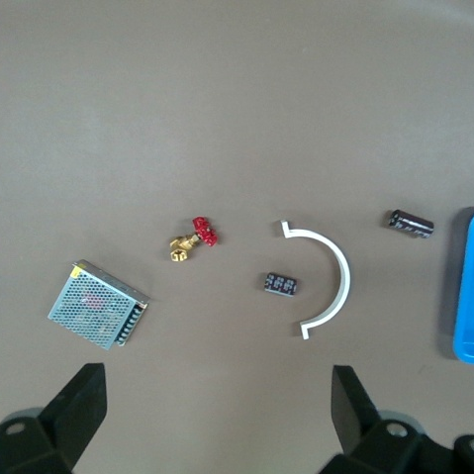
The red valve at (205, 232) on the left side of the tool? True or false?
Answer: true
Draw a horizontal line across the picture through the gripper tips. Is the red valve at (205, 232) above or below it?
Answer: above
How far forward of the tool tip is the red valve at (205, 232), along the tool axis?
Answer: approx. 43.4 centimeters
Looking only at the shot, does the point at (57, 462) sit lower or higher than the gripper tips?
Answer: lower
